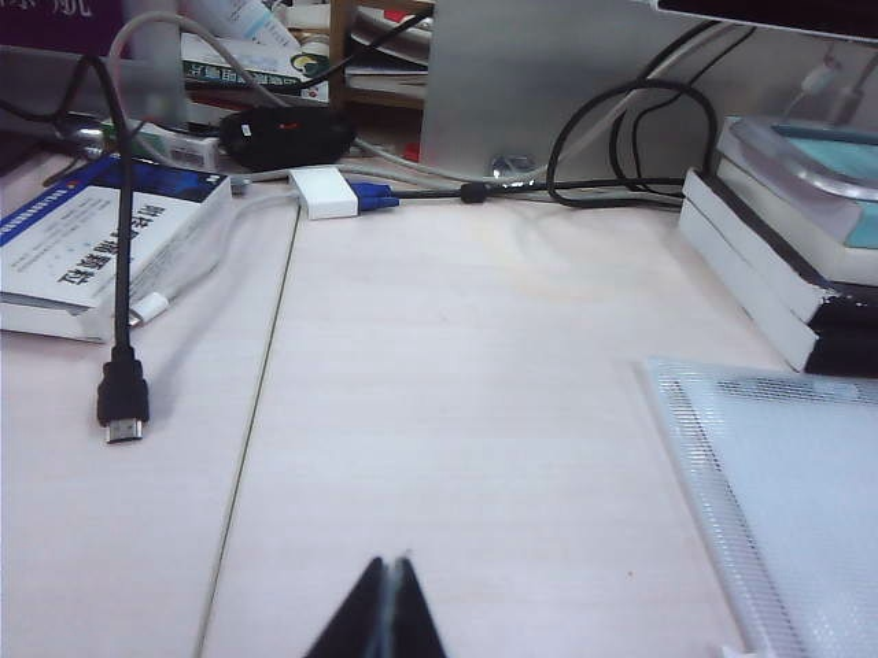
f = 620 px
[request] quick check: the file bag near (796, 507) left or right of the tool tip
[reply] Right.
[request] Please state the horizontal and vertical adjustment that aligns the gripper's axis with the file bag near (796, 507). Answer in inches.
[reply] It's 6.7 in right and 5.3 in down.
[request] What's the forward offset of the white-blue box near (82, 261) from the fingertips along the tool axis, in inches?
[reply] About 9.7 in, forward only.
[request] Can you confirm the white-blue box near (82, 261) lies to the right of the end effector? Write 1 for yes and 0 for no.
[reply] 0
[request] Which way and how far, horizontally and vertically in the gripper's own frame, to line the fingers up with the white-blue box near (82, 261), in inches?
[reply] Move 7.5 in left and 2.0 in down.
